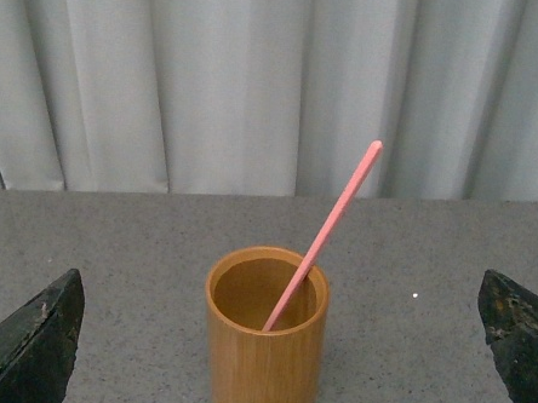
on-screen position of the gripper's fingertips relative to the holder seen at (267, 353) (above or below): above
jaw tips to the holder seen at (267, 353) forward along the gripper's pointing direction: 12.2cm
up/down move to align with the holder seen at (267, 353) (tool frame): down: 17.0cm
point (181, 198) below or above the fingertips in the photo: above
